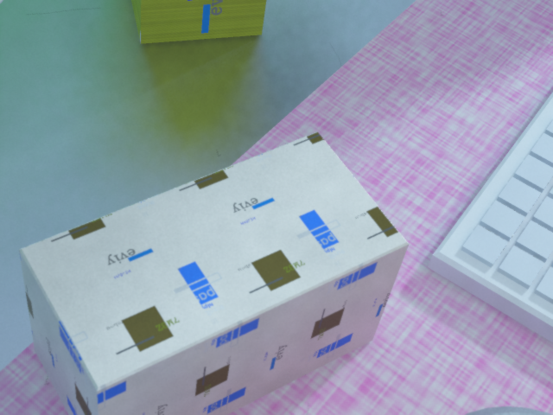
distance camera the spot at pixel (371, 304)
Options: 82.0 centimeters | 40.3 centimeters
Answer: 40.3 centimeters
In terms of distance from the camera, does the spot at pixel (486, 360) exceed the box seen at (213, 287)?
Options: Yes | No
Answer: Yes
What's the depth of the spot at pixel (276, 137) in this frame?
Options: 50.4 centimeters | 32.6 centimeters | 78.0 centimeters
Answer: 50.4 centimeters
